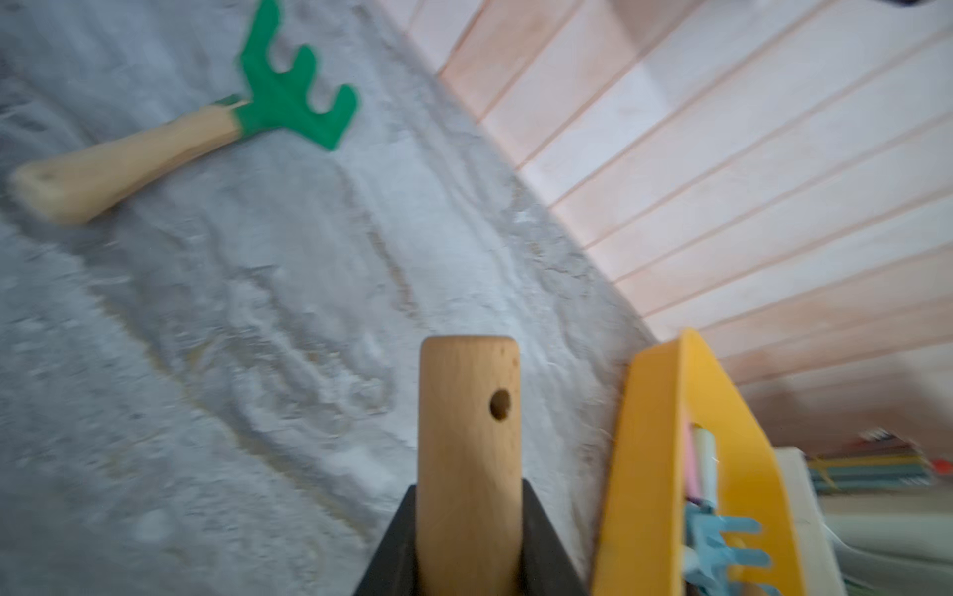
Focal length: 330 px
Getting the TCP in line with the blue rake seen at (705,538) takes 21.9 cm to the right and 22.9 cm down.
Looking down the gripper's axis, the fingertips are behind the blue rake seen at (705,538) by 12.0 cm.
